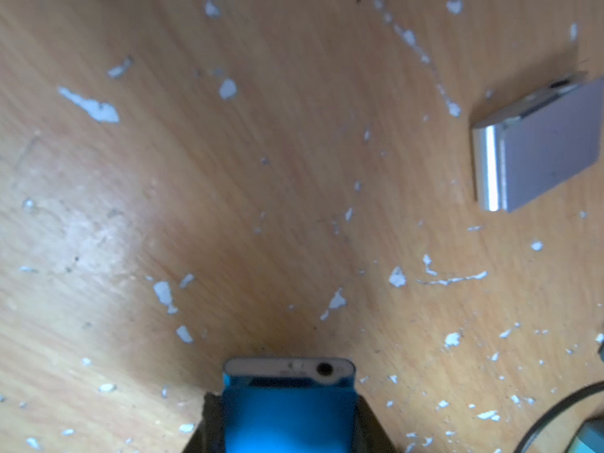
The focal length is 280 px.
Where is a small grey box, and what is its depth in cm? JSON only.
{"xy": [536, 142], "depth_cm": 8.8}
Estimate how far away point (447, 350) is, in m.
0.131
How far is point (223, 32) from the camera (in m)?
0.066
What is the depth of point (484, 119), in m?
0.092
